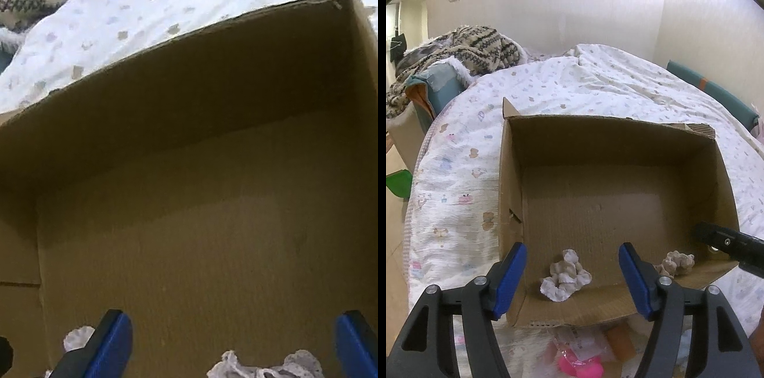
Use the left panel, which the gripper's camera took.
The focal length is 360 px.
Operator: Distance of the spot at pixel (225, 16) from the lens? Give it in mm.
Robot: Estimated at 482 mm.
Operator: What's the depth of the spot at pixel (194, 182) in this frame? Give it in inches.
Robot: Close to 9.9 in.
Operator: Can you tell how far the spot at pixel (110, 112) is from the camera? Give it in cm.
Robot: Its depth is about 20.7 cm.
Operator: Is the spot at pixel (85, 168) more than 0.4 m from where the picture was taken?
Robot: no
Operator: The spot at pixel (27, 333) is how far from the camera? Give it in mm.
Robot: 254 mm.
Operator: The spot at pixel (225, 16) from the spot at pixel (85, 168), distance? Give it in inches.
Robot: Somewhere around 13.5 in.
